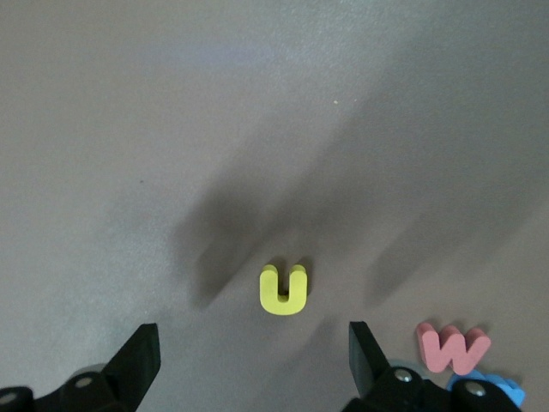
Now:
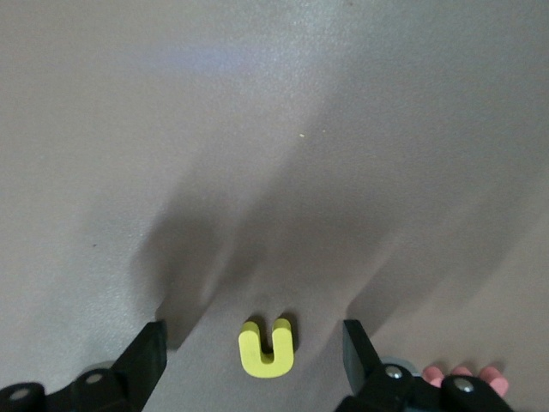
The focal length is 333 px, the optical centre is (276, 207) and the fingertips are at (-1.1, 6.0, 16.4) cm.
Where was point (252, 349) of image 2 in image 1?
[270, 287]
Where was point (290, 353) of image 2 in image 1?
[303, 294]
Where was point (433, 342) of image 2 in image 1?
[430, 300]
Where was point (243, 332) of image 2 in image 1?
[264, 271]
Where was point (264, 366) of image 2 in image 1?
[279, 304]
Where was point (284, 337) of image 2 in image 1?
[299, 279]
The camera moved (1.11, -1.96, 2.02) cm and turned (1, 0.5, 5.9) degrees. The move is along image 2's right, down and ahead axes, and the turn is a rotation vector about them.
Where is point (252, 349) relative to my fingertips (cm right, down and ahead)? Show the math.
Same point in image 1: (270, 287)
Lens distortion: small
Corrected for the turn = (270, 287) rotated by (-1, -0.5, -5.9) degrees = (276, 294)
Shift in y = 294 - 349 = -55 px
Pixels from centre = 294 - 207 = 87 px
Depth = (focal length · move down - pixels from centre · move ahead) / shift = (333 · (-1.96) - 87 · 2.02) / (-55) = (-652.68 - 175.74) / (-55) = -828.42 / (-55) = 15.1 cm
Right of the camera = (x - centre x) · depth / focal length = (252 - 276) · 15.1 / 333 = -1.1 cm
Down from the camera = (y - centre y) · depth / focal length = (349 - 207) · 15.1 / 333 = 6.4 cm
Offset = (right, down, depth) - fingertips = (-1.1, 6.4, 15.1) - (-1.1, 6.0, 16.4) = (0.0, 0.4, -1.3) cm
Would closing now pinch that exact spot? yes
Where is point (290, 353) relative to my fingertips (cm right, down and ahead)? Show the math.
Same point in image 1: (303, 294)
Lens distortion: small
Corrected for the turn = (303, 294) rotated by (-1, -0.5, -5.9) degrees = (309, 297)
Shift in y = 297 - 353 = -56 px
Pixels from centre = 297 - 207 = 90 px
Depth = (focal length · move down - pixels from centre · move ahead) / shift = (333 · (-1.96) - 90 · 2.02) / (-56) = (-652.68 - 181.8) / (-56) = -834.48 / (-56) = 14.9 cm
Right of the camera = (x - centre x) · depth / focal length = (290 - 276) · 14.9 / 333 = 0.6 cm
Down from the camera = (y - centre y) · depth / focal length = (353 - 207) · 14.9 / 333 = 6.5 cm
Offset = (right, down, depth) - fingertips = (0.6, 6.5, 14.9) - (-1.1, 6.0, 16.4) = (1.7, 0.5, -1.5) cm
Would closing now pinch that exact spot? yes
